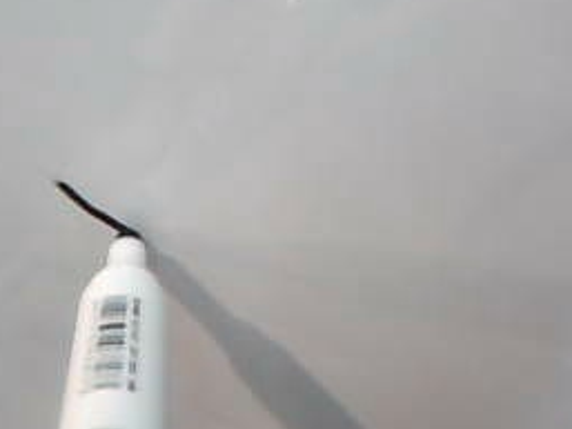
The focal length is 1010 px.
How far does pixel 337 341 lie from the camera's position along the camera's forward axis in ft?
0.653

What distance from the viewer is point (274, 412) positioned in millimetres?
215

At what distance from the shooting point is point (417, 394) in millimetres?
202

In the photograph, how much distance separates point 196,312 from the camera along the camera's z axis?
20.3 cm

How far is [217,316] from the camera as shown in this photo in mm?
203

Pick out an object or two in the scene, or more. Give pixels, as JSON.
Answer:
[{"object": "short stroke", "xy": [96, 210]}]
